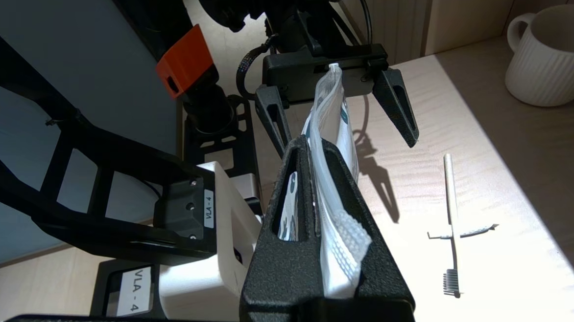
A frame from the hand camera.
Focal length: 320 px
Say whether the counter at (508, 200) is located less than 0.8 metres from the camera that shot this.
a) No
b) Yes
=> b)
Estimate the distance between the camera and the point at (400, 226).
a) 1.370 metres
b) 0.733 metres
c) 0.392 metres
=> c)
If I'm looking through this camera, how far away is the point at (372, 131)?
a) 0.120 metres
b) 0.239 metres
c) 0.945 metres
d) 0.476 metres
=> d)
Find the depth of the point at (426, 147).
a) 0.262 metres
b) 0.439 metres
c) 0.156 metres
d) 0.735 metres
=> b)
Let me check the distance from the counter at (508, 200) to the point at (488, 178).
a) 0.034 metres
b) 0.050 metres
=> a)
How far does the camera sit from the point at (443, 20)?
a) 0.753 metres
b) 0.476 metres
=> b)
